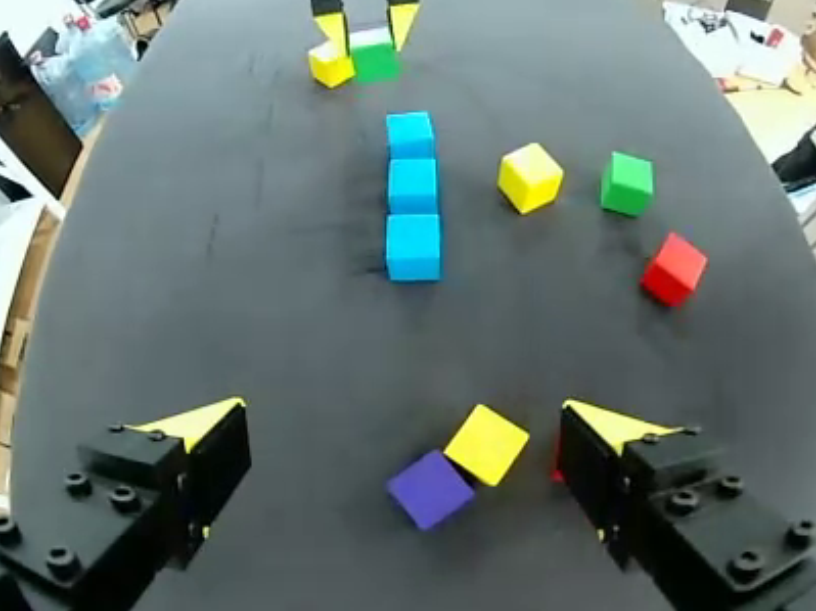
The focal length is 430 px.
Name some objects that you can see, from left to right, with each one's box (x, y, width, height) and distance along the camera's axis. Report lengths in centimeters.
- yellow cube: [309, 41, 47, 47], 35.1 cm
- purple cube: [387, 452, 87, 77], 17.7 cm
- blue cube: [387, 215, 55, 67], 24.3 cm
- blue cube: [387, 112, 49, 47], 28.9 cm
- blue cube: [389, 159, 49, 56], 26.8 cm
- yellow cube: [444, 405, 86, 81], 18.6 cm
- yellow cube: [497, 143, 67, 72], 26.2 cm
- red cube: [642, 233, 66, 74], 22.4 cm

